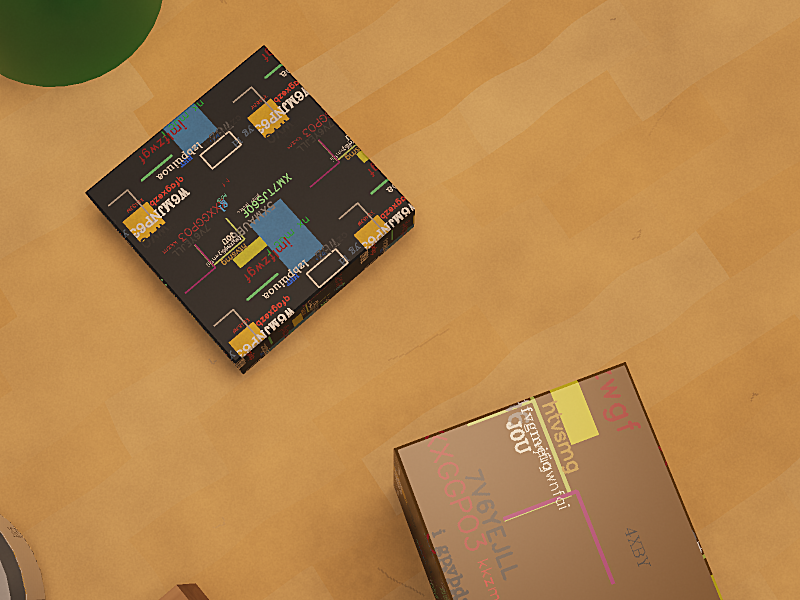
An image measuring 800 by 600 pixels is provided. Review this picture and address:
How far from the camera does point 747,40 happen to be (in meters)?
0.54

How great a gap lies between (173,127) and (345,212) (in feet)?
0.23

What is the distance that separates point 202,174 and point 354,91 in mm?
74

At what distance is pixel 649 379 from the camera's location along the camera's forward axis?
20.04 inches

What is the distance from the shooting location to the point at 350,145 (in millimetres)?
497

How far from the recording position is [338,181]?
49.4 centimetres

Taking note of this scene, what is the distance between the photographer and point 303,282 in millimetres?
487

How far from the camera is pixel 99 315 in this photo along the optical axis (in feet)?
1.68

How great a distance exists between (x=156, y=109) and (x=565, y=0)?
16.7 centimetres

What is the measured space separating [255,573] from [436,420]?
0.09 m

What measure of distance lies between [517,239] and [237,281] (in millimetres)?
110

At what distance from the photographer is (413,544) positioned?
1.630 feet

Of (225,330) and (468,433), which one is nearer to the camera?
(468,433)

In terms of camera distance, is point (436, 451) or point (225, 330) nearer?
point (436, 451)

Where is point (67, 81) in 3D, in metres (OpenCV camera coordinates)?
(-0.129, -0.085, 0.526)

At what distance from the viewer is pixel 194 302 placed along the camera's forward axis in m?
0.48

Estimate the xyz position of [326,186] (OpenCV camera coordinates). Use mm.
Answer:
(-27, -41, 494)

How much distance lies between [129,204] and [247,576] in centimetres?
14.2

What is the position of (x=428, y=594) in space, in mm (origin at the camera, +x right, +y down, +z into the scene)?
(10, 107, 493)

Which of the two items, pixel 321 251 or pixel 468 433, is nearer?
pixel 468 433

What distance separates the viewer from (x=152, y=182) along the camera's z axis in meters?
0.49
